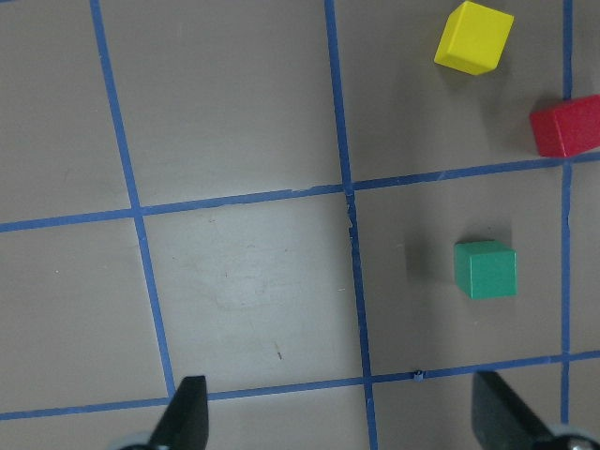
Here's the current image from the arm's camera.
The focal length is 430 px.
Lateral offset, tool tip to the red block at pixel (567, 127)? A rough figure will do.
Looks like 24 cm to the right.
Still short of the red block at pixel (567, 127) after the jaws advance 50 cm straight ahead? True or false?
False
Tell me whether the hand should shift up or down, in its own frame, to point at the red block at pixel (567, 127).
It's up in the gripper's frame.
